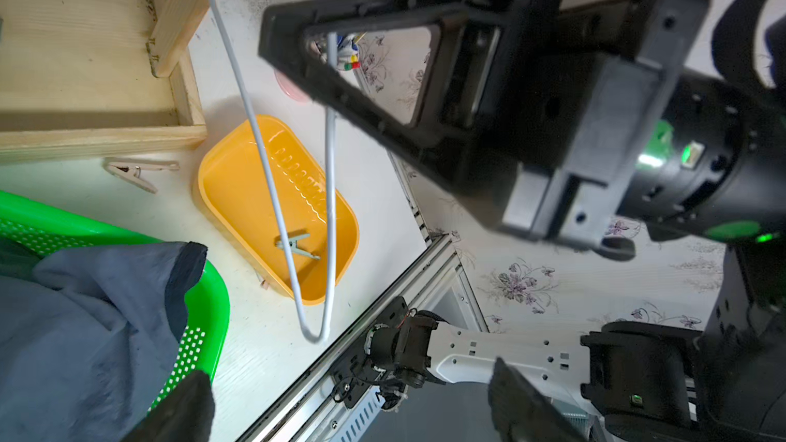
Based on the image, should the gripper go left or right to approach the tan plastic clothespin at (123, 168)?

Left.

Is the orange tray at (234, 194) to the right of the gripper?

No.

